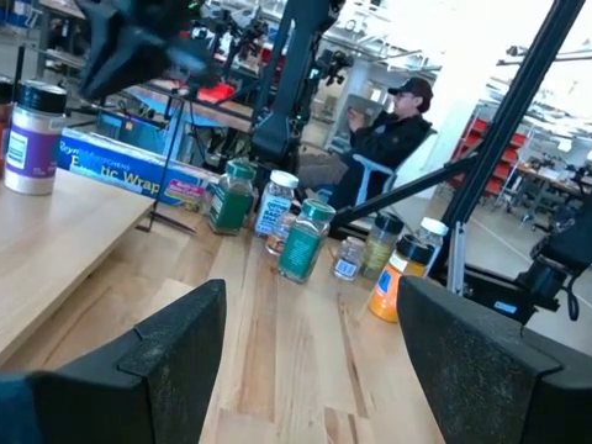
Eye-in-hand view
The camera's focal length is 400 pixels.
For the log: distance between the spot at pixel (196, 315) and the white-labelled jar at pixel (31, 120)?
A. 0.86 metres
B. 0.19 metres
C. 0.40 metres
C
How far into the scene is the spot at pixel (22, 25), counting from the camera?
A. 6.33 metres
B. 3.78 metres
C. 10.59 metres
B
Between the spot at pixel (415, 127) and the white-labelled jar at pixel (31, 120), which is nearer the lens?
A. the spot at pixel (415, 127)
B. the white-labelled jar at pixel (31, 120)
B
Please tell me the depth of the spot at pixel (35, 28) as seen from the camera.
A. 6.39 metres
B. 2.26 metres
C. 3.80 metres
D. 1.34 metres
C
